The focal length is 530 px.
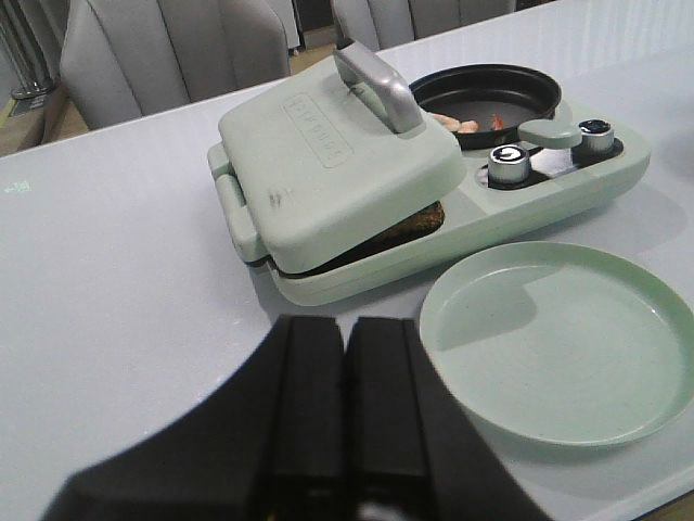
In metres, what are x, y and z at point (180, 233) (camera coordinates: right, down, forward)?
(-0.182, -0.003, 0.579)

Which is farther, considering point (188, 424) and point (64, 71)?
point (64, 71)

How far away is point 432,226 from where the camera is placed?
41.8 centimetres

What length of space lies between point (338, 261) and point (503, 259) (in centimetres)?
14.1

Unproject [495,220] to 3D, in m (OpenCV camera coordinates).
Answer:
(0.118, -0.013, 0.428)

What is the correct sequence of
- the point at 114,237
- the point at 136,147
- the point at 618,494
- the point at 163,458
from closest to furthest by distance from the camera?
the point at 163,458 < the point at 618,494 < the point at 114,237 < the point at 136,147

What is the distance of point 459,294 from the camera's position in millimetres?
430

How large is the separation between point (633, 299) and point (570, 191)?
0.317 feet

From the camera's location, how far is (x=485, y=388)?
1.186 feet

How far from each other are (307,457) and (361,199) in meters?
0.317

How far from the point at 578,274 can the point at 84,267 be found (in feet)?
1.566

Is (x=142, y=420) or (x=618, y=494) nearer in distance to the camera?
(x=618, y=494)

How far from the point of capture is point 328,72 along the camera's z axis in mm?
535

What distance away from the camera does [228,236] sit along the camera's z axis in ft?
1.844

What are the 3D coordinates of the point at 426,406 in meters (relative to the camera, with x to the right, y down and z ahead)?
(0.012, 0.027, 0.084)

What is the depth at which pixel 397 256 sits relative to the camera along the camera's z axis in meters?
0.413

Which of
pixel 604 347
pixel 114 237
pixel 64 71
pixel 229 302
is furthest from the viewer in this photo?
pixel 64 71

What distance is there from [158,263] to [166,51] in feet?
2.885

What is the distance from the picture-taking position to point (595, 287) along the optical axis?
418mm

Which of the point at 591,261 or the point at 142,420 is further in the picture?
the point at 591,261

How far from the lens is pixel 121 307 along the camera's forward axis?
496 millimetres

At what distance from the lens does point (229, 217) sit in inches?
17.48

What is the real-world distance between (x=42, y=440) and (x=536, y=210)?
0.417 m
